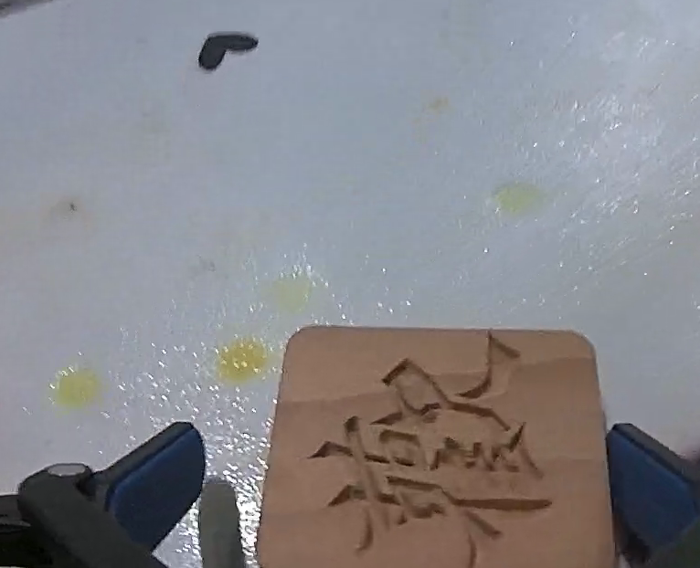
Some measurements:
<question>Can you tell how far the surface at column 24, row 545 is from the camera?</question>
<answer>Its depth is about 89 mm.</answer>
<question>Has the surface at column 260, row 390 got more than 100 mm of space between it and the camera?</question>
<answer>Yes.</answer>
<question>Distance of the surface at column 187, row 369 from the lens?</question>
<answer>Close to 191 mm.</answer>
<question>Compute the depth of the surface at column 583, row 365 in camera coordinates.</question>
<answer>It's about 150 mm away.</answer>
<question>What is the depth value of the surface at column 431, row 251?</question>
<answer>The surface at column 431, row 251 sits about 210 mm away.</answer>
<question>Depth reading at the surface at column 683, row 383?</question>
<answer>Its depth is about 173 mm.</answer>
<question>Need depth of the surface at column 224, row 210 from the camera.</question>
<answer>I'd estimate 230 mm.</answer>
